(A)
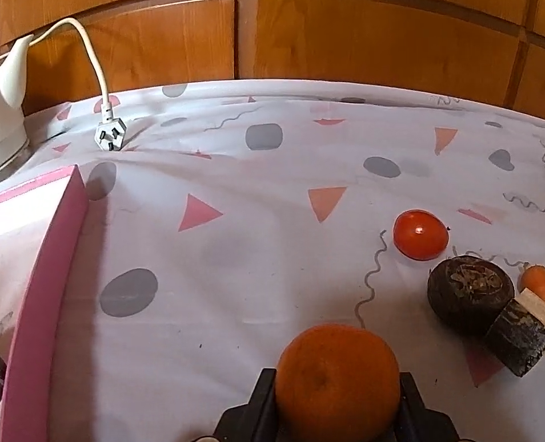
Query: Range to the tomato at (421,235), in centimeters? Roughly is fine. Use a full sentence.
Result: The estimated depth of the tomato at (421,235) from the camera is 17 cm.
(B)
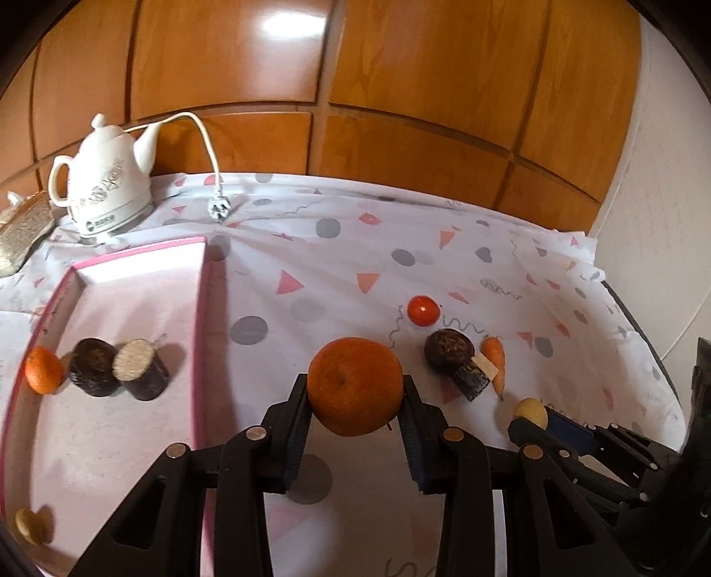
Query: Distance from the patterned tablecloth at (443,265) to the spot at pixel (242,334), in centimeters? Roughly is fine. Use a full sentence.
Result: The patterned tablecloth at (443,265) lies at a distance from the spot at pixel (242,334) of about 26 cm.
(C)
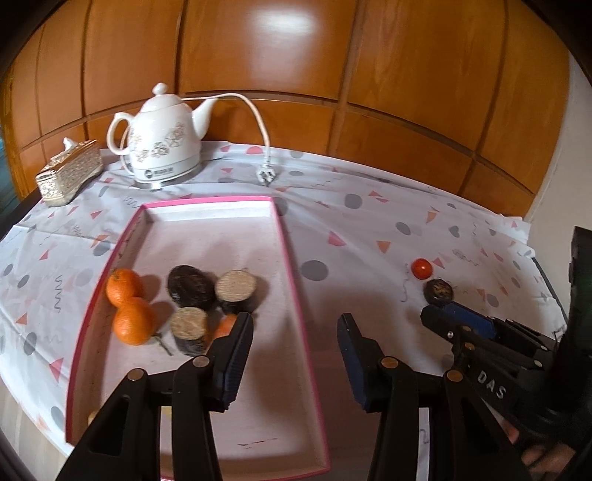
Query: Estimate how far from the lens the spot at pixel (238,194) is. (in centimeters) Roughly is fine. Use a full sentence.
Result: Measured from the camera, the spot at pixel (238,194) is 32 cm away.
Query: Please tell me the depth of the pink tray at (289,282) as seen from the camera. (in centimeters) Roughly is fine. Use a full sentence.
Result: The camera sees the pink tray at (289,282) at a depth of 20 cm.
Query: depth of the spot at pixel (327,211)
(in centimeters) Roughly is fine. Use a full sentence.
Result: The distance between the camera and the spot at pixel (327,211) comes out to 34 cm.
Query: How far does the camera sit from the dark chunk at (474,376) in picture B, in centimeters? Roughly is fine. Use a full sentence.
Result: As far as I can tell, the dark chunk at (474,376) in picture B is 18 cm from the camera.
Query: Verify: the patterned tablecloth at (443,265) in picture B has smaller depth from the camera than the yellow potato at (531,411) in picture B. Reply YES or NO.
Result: NO.
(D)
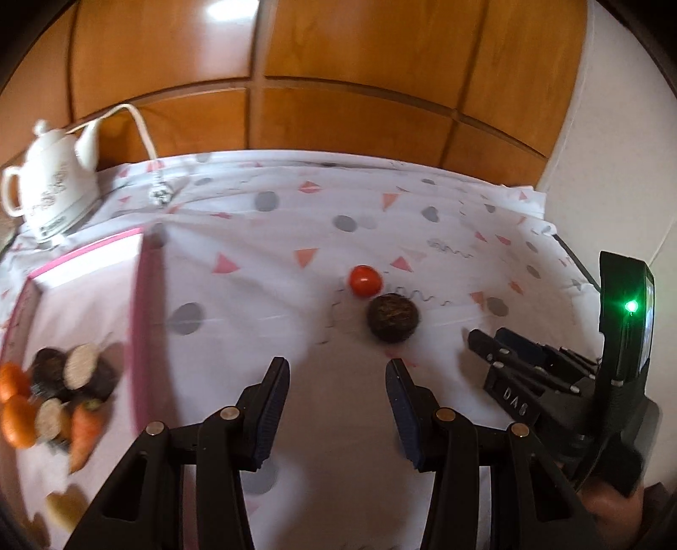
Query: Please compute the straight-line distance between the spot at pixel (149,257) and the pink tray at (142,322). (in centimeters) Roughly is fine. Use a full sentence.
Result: The straight-line distance between the spot at pixel (149,257) and the pink tray at (142,322) is 9 cm.
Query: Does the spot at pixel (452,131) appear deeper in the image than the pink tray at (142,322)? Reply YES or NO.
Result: YES.
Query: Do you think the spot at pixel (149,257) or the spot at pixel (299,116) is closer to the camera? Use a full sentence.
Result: Of the spot at pixel (149,257) and the spot at pixel (299,116), the shallower in depth is the spot at pixel (149,257).
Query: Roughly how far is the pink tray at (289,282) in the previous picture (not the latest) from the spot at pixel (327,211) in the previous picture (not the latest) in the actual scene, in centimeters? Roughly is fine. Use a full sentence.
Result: The segment joining the pink tray at (289,282) in the previous picture (not the latest) and the spot at pixel (327,211) in the previous picture (not the latest) has a length of 18 cm.
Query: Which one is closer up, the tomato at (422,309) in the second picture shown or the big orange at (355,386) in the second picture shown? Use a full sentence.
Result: Between the tomato at (422,309) in the second picture shown and the big orange at (355,386) in the second picture shown, the one more in the foreground is the big orange.
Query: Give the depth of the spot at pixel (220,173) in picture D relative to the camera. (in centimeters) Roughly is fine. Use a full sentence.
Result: Measured from the camera, the spot at pixel (220,173) in picture D is 35 cm away.
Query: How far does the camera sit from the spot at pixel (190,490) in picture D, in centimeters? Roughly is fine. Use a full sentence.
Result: Seen from the camera, the spot at pixel (190,490) in picture D lies at a depth of 10 cm.
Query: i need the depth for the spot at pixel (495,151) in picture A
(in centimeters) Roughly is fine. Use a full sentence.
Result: The scene depth at the spot at pixel (495,151) in picture A is 30 cm.
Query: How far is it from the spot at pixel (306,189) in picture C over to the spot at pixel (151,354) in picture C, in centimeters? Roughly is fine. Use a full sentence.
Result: The actual distance between the spot at pixel (306,189) in picture C and the spot at pixel (151,354) in picture C is close to 33 cm.
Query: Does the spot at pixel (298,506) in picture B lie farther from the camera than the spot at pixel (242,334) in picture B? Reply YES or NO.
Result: NO.
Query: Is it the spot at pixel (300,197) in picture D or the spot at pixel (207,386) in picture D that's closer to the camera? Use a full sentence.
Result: For the spot at pixel (300,197) in picture D versus the spot at pixel (207,386) in picture D, closer to the camera is the spot at pixel (207,386) in picture D.
